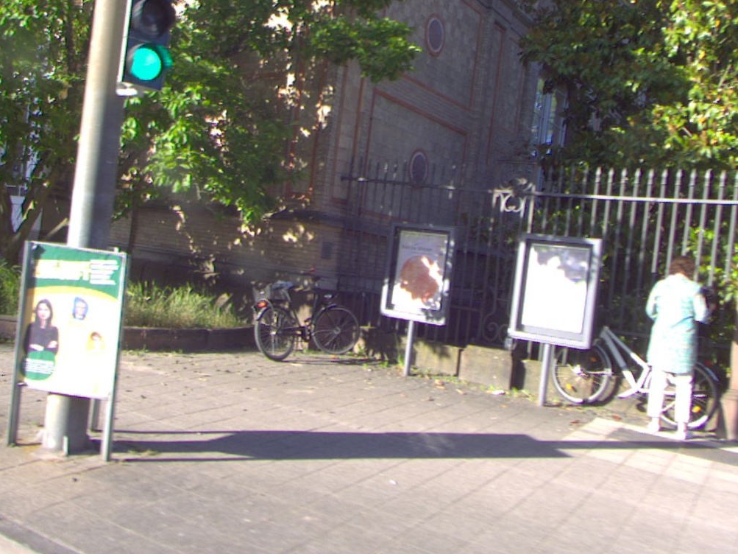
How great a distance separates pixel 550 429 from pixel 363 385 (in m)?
2.03

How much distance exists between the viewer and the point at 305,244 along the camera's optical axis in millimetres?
10034

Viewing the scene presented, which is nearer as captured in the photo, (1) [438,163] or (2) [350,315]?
(2) [350,315]

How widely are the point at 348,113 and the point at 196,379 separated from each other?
15.6 feet

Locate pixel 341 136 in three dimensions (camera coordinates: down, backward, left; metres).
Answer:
(-1.90, -10.23, 0.40)

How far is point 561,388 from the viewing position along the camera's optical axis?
27.7 ft

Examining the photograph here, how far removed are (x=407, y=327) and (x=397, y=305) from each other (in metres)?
0.77

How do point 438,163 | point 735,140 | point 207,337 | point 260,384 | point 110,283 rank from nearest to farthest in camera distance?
1. point 110,283
2. point 260,384
3. point 207,337
4. point 735,140
5. point 438,163

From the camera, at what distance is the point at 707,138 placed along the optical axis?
9193 millimetres

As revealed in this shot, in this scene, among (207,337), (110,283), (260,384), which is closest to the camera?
(110,283)

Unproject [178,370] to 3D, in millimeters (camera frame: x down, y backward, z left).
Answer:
(924, -7345, 1953)

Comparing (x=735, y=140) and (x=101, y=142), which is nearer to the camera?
(x=101, y=142)

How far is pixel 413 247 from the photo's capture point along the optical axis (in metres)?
8.90

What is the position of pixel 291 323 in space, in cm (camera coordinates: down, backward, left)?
(54, -873, 95)

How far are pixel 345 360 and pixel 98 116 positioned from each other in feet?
17.8

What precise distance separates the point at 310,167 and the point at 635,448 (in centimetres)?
559

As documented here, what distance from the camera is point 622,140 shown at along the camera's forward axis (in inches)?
396

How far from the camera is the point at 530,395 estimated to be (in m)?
8.40

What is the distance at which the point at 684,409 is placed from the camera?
7.28 m

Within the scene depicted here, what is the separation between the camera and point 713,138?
30.1ft

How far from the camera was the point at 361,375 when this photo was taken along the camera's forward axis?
27.8ft

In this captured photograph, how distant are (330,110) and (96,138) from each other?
581 centimetres

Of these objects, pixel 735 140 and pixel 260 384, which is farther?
pixel 735 140
